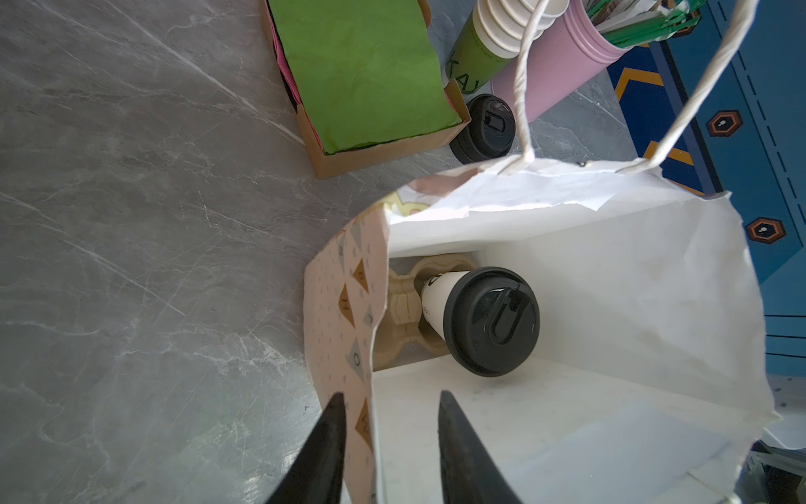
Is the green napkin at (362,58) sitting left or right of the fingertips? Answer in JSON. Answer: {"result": "left"}
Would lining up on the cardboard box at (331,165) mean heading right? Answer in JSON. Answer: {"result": false}
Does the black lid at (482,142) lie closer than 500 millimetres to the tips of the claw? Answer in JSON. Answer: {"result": true}
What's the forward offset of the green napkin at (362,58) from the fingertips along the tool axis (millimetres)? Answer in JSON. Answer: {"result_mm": 342}
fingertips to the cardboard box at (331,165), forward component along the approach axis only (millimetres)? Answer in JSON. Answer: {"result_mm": 265}
